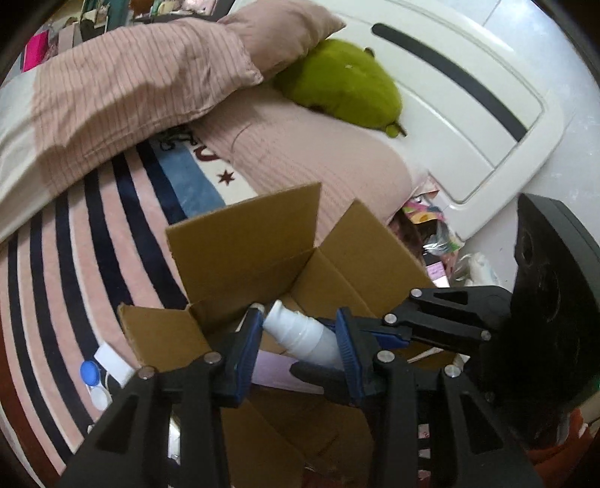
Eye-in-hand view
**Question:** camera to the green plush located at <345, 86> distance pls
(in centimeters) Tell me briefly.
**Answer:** Maybe 41.3 cm.

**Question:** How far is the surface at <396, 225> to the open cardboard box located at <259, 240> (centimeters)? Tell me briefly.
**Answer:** About 38.3 cm, straight-line.

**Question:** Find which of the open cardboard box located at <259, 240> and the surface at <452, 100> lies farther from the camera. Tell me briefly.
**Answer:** The surface at <452, 100> is deeper.

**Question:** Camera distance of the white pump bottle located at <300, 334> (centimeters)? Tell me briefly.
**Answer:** About 10.7 cm from the camera.

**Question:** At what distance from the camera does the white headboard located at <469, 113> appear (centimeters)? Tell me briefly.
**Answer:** 38.5 cm or so.

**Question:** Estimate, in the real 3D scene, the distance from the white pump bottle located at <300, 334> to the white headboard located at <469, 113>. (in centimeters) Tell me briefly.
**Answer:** About 65.7 cm.

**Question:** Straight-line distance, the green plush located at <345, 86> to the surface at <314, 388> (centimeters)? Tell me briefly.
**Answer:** Roughly 56.8 cm in a straight line.

